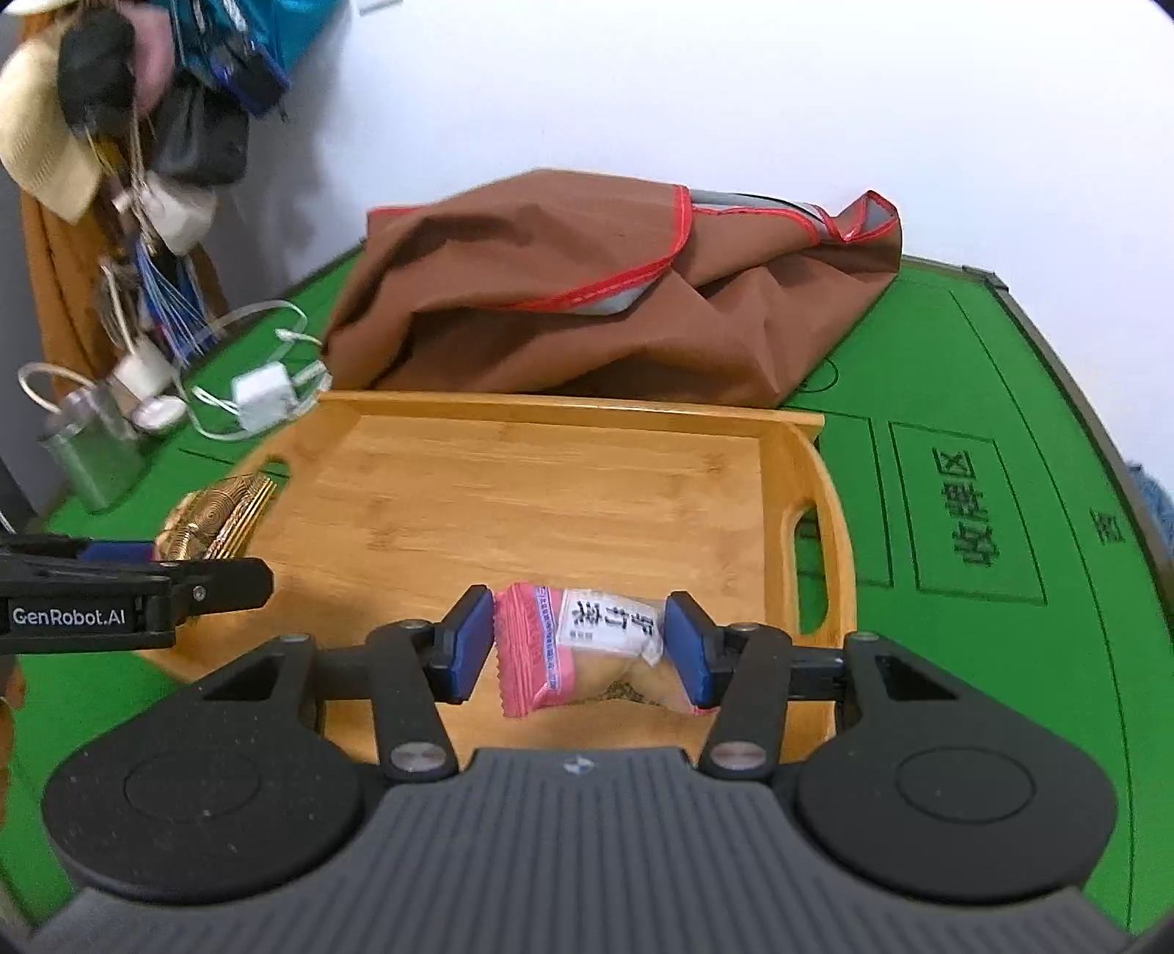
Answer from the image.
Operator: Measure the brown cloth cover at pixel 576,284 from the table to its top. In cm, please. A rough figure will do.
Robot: 14
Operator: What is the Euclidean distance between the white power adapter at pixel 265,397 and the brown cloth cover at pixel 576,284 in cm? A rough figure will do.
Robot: 29
